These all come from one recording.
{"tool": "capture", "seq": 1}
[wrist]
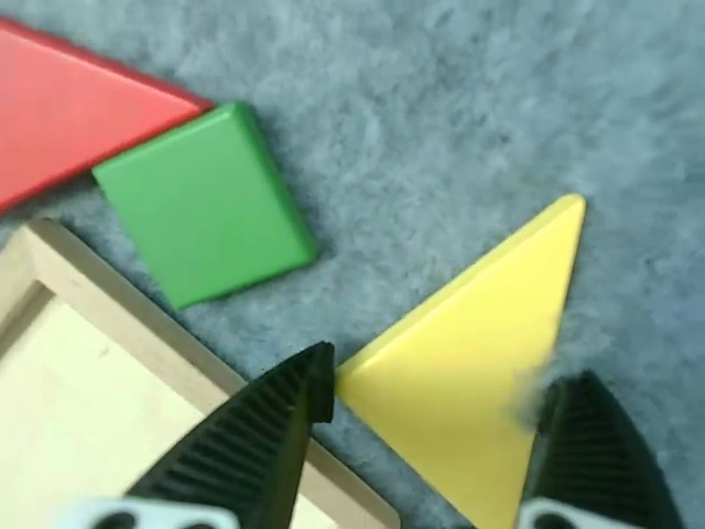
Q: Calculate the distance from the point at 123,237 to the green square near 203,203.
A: Approximately 0.03 m
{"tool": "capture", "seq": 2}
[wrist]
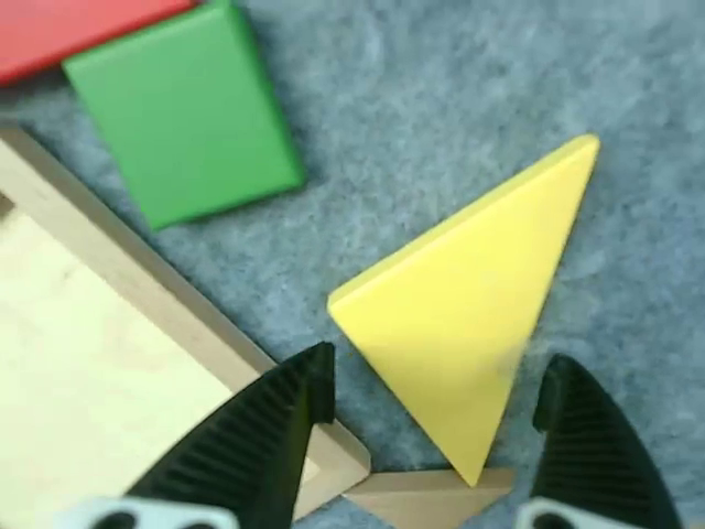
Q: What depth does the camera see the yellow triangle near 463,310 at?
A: Approximately 0.12 m
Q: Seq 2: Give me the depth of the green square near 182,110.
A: Approximately 0.10 m
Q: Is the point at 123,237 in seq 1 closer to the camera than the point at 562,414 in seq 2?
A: No
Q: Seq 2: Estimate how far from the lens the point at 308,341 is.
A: Approximately 0.13 m
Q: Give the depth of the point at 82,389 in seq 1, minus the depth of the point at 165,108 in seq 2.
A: 0.04 m
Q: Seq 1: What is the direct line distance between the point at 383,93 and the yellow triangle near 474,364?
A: Approximately 0.06 m
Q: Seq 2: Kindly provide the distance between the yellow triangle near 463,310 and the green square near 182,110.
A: Approximately 0.07 m
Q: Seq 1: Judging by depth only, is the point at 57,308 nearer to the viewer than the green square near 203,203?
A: No
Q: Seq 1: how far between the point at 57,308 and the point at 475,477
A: Approximately 0.11 m
